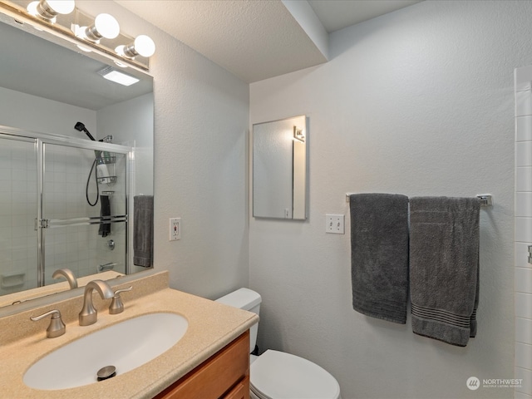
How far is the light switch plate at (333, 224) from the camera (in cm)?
155.0
